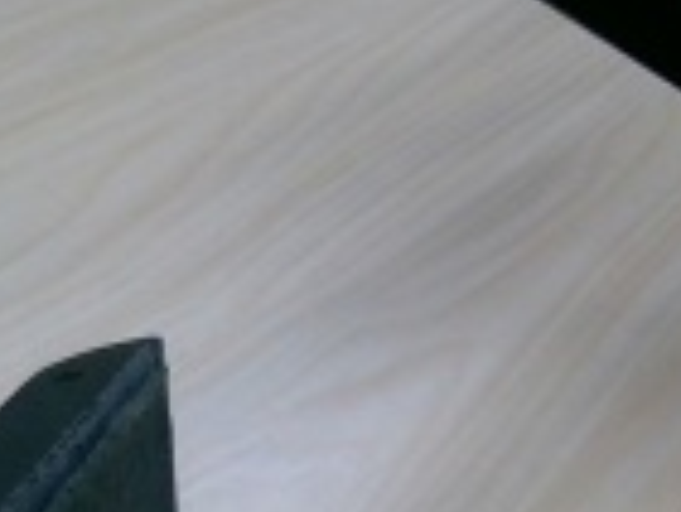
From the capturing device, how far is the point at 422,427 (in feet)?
1.043

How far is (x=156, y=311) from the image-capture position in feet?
1.085

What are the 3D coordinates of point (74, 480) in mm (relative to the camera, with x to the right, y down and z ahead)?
(-18, 16, 74)

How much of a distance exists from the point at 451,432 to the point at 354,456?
3.3 centimetres

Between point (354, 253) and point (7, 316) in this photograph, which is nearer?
point (7, 316)

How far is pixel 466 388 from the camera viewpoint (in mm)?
332

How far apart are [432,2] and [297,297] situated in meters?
0.207

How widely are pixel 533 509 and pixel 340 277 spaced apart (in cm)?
10.3

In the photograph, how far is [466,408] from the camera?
32.6 cm

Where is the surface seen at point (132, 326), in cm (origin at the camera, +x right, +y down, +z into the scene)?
(-6.2, 2.2, 32.4)

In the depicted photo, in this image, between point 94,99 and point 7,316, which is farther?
point 94,99

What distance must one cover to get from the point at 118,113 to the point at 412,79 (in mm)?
125

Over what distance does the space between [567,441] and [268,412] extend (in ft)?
0.311

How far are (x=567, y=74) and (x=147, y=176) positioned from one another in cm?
20.6

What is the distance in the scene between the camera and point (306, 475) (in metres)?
0.297

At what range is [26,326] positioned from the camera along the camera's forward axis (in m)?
0.317

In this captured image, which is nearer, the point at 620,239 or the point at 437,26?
the point at 620,239

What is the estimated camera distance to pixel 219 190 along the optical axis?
0.376 meters

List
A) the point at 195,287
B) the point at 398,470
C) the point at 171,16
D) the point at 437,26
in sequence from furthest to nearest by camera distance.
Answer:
the point at 437,26
the point at 171,16
the point at 195,287
the point at 398,470

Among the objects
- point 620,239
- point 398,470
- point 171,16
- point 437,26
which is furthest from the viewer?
point 437,26

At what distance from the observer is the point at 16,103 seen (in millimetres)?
387

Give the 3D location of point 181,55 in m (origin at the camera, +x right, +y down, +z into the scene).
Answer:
(-0.061, -0.078, 0.428)

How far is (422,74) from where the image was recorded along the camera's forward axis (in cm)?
45.3
